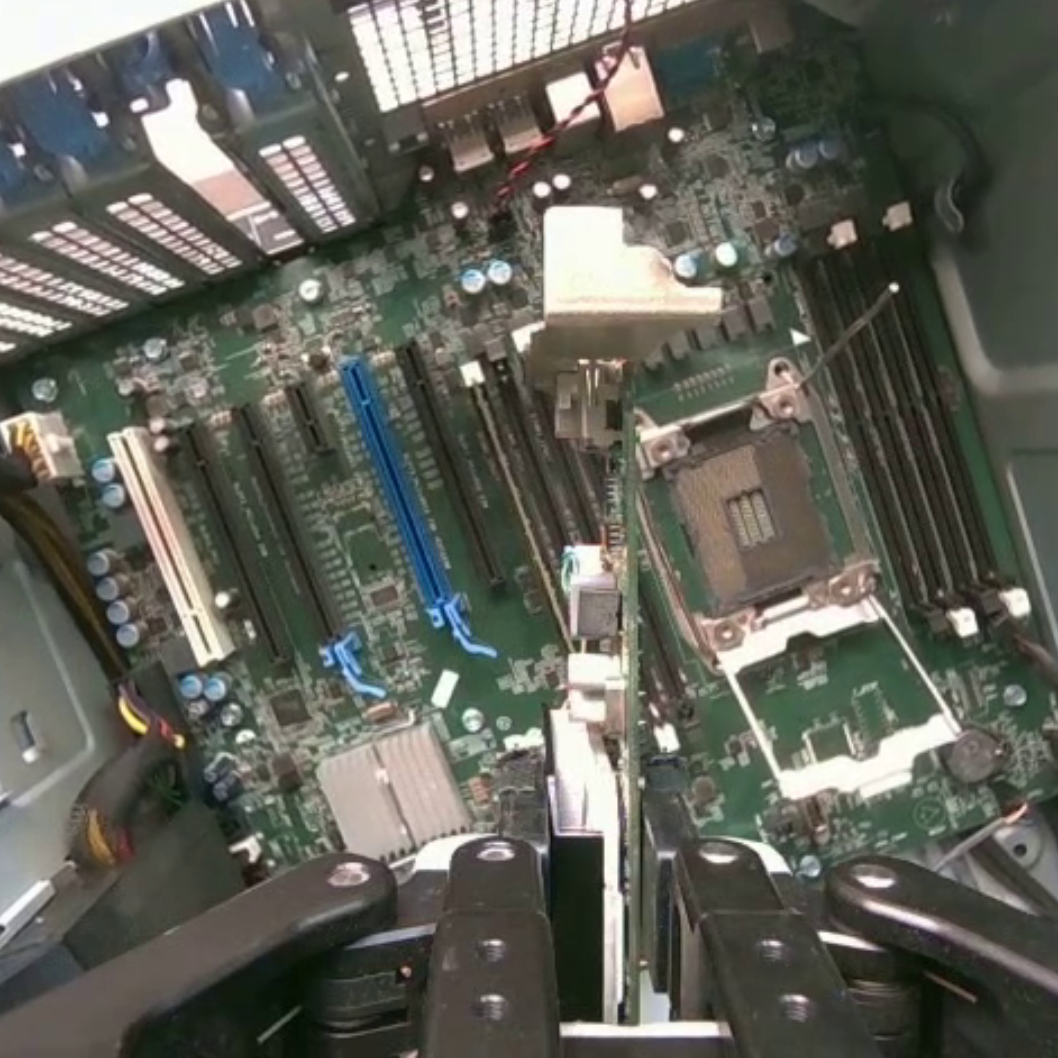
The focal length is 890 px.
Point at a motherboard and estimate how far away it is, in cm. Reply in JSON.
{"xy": [340, 517], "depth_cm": 31.8}
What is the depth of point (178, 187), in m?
0.22
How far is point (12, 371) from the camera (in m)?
0.31
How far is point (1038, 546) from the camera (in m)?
0.32
